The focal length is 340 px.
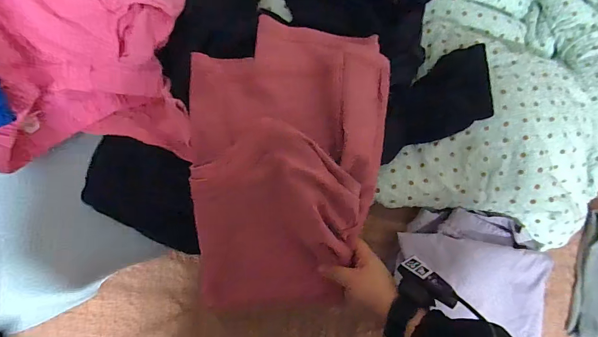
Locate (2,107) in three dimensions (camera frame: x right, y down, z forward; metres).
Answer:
(-0.298, -0.062, 0.360)

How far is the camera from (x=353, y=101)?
42.0cm

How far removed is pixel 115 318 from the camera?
54.6cm

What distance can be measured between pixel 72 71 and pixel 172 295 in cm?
34.5

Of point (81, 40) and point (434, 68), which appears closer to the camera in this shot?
point (81, 40)

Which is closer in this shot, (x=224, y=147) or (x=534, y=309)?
(x=224, y=147)

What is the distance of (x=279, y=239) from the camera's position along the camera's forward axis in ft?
1.54

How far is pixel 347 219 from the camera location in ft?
1.41

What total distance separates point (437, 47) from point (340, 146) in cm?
26.2

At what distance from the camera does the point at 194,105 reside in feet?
1.32

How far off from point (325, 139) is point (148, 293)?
373 mm

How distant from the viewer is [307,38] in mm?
426

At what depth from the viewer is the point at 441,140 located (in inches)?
19.97

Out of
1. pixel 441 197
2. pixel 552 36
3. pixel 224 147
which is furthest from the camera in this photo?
pixel 552 36

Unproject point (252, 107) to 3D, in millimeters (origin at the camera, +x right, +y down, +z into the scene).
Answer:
(-55, -73, 412)

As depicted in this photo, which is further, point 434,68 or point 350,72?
point 434,68

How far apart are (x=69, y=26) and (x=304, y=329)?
1.722 feet

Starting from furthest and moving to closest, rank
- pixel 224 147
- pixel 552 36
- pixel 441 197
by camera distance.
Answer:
pixel 552 36
pixel 441 197
pixel 224 147

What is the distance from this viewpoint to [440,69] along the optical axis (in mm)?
512

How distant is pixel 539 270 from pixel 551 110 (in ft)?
0.79

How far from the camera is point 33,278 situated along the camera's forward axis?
46.0 cm

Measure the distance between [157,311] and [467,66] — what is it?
0.60 meters

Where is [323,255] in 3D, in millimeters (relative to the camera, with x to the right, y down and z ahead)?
(32, 115, 452)
